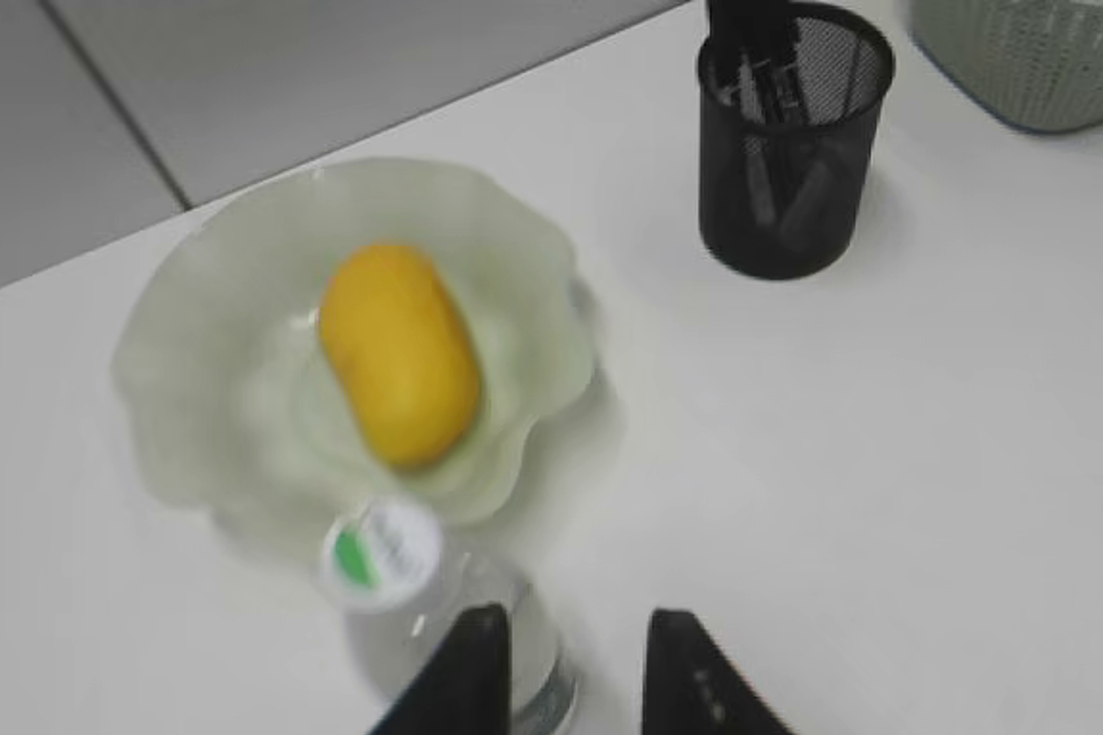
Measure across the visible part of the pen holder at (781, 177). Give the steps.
True size ~ 7.1 cm
Edge pixels: (701, 141), (871, 141)
Apparent size = 871 - 701 = 170 px
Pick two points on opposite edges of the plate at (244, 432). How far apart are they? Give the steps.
True size ~ 19.5 cm
Edge pixels: (130, 411), (573, 301)
Apparent size = sqrt((573 - 130)**2 + (411 - 301)**2) = 456 px
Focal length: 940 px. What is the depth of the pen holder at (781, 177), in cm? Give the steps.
Depth = focal length * true size / apparent size = 940 * 7.1 / 170 = 39.3 cm
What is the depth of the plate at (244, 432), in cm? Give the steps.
Depth = focal length * true size / apparent size = 940 * 19.5 / 456 = 40.2 cm
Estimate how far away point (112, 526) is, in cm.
43.6
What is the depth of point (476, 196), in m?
0.440
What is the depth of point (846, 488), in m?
0.401
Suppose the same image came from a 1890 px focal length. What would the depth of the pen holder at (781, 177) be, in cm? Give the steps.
Depth = focal length * true size / apparent size = 1890 * 7.1 / 170 = 78.9 cm
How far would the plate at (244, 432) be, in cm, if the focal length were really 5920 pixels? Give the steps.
Depth = focal length * true size / apparent size = 5920 * 19.5 / 456 = 253.2 cm
